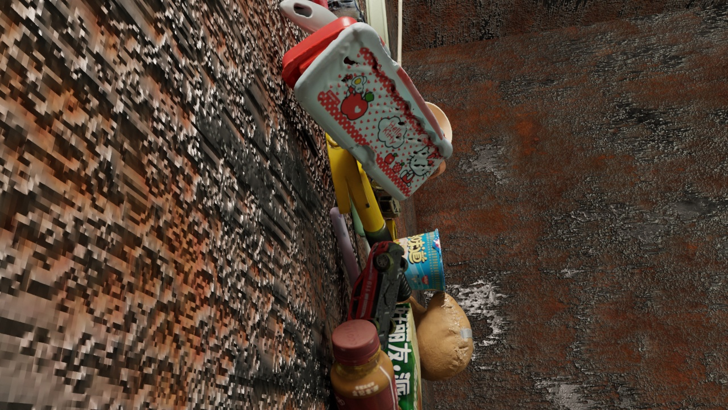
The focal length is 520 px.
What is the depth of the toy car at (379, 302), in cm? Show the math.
Opposite edges: (391, 241), (383, 349)
Real span across the view ≈ 11.6 cm
Span in pixels = √((391 − 383)² + (349 − 241)²) = 108 px
Distance = focal length × real span ÷ span in pixels = 520 × 11.6 ÷ 108 = 55.9 cm
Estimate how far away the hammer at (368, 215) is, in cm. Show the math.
Opposite edges: (331, 138), (398, 301)
Real span across the view ≈ 21.1 cm
Span in pixels = √((398 − 331)² + (301 − 138)²) = 176 px
Distance = focal length × real span ÷ span in pixels = 520 × 21.1 ÷ 176 = 62.3 cm
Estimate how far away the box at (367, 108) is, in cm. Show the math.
Opposite edges: (311, 34), (422, 184)
Real span across the view ≈ 16.6 cm
Span in pixels = √((422 − 311)² + (184 − 34)²) = 187 px
Distance = focal length × real span ÷ span in pixels = 520 × 16.6 ÷ 187 = 46.2 cm
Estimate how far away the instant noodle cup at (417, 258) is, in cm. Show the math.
Opposite edges: (419, 233), (434, 290)
Real span across the view ≈ 9.0 cm
Span in pixels = √((434 − 419)² + (290 − 233)²) = 59 px
Distance = focal length × real span ÷ span in pixels = 520 × 9.0 ÷ 59 = 79.3 cm
